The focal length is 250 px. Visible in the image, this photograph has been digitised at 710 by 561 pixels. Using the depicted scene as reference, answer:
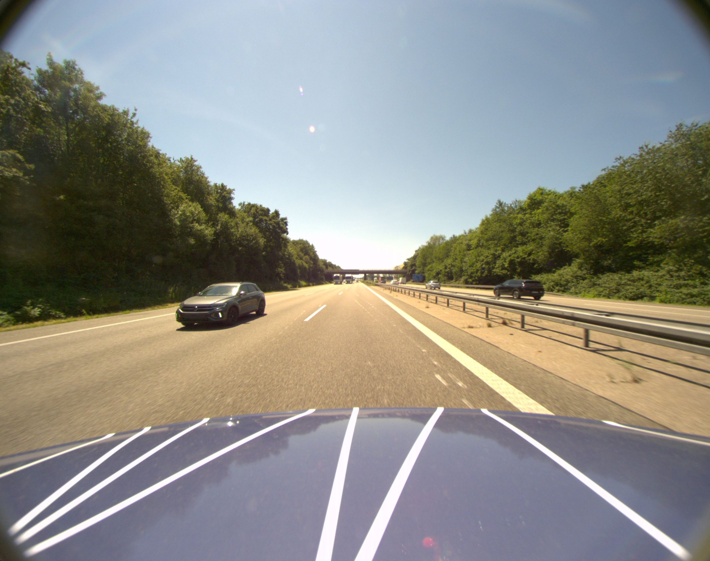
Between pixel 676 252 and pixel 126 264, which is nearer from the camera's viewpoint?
pixel 126 264

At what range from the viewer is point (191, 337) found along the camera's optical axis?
7.75 meters

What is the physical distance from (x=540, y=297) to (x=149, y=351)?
21296 millimetres

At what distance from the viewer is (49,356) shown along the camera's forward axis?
605 centimetres

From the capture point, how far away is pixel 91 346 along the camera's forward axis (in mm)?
6939

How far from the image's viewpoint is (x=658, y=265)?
80.8 feet

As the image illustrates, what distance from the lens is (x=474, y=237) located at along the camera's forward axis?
62.9 m

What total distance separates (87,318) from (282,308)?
936 centimetres

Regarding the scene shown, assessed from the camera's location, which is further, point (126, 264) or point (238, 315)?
point (126, 264)

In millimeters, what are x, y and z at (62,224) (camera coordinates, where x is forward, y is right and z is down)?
(14342, -16918, -3367)

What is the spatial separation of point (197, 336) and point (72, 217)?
1485 centimetres

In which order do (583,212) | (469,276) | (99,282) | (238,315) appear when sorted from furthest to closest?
1. (469,276)
2. (583,212)
3. (99,282)
4. (238,315)

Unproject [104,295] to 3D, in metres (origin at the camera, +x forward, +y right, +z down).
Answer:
(15.19, -15.35, 0.75)

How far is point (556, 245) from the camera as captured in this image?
3686 centimetres

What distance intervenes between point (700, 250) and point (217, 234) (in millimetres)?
48727

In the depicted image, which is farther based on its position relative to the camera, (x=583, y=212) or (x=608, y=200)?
(x=583, y=212)

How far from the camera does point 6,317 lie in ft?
35.1

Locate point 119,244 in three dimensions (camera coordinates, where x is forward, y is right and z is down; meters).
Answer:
(17.53, -16.69, -2.73)

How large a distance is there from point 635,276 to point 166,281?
149 feet

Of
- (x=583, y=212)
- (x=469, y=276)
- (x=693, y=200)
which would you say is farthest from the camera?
(x=469, y=276)

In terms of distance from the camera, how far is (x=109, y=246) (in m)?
17.1

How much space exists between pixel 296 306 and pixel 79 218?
1388 centimetres

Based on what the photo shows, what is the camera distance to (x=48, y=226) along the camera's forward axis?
13784 mm
